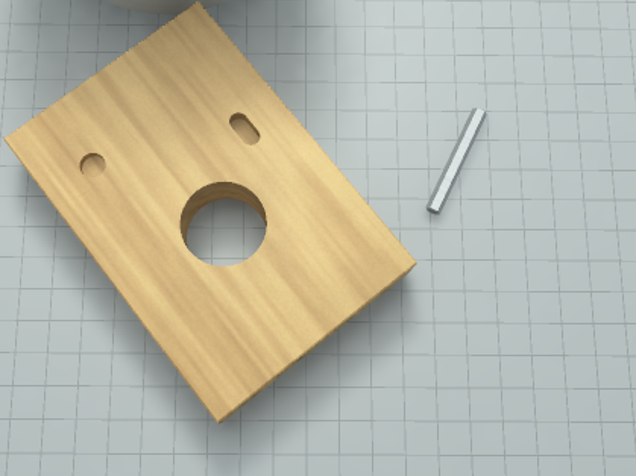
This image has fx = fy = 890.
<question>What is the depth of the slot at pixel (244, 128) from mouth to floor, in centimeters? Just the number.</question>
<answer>0.6</answer>
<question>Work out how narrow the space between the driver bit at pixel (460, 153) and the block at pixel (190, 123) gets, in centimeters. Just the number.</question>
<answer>1.8</answer>
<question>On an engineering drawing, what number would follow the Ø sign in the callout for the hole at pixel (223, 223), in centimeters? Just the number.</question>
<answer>2.6</answer>
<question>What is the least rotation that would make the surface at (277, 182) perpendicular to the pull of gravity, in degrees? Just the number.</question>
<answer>0</answer>
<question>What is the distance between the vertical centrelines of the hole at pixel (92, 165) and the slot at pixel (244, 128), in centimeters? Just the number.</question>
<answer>4.8</answer>
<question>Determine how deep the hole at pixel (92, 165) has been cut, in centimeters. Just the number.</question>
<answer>0.4</answer>
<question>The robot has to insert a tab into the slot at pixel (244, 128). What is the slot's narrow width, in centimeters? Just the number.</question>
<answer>0.6</answer>
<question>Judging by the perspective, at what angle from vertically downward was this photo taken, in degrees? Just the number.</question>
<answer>12</answer>
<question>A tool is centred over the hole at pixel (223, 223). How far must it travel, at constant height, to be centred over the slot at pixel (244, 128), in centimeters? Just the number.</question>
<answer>3.1</answer>
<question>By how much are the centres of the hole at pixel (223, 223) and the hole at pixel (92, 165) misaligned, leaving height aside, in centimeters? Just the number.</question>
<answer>4.4</answer>
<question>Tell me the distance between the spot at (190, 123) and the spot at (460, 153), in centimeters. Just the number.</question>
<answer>8.9</answer>
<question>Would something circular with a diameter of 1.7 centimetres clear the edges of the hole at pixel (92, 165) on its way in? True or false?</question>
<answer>False</answer>
